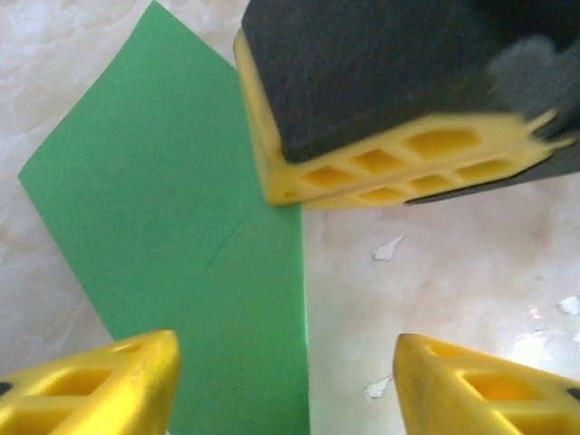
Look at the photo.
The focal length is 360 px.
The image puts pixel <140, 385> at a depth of 70mm.
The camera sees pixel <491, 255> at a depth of 145mm.
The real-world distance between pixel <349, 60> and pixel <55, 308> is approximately 152mm.
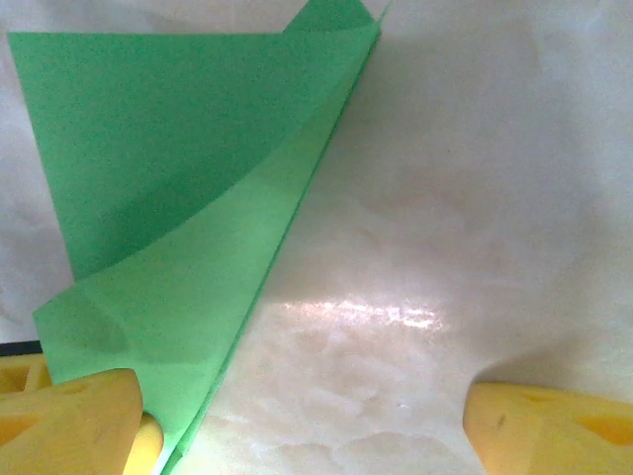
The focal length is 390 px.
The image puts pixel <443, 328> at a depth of 84mm.
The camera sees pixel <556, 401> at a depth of 73mm.
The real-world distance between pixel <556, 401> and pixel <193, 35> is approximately 102mm.
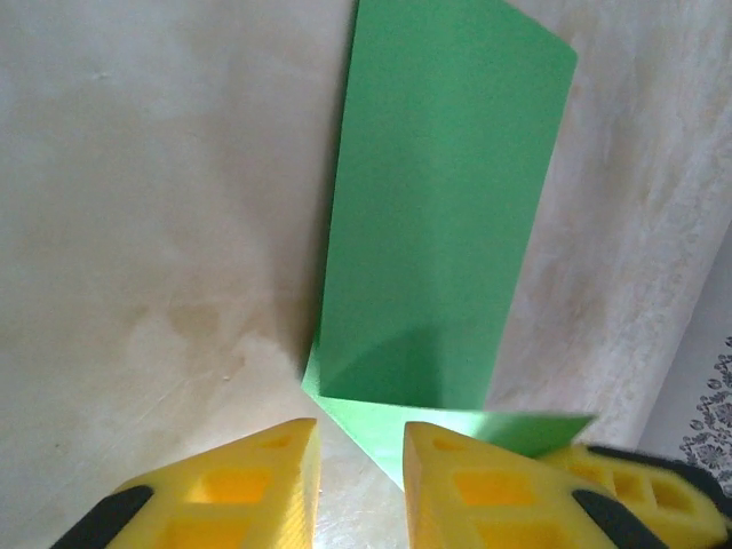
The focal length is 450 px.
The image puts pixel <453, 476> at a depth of 68mm.
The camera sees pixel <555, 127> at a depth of 159mm.
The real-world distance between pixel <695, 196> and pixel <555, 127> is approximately 282mm.
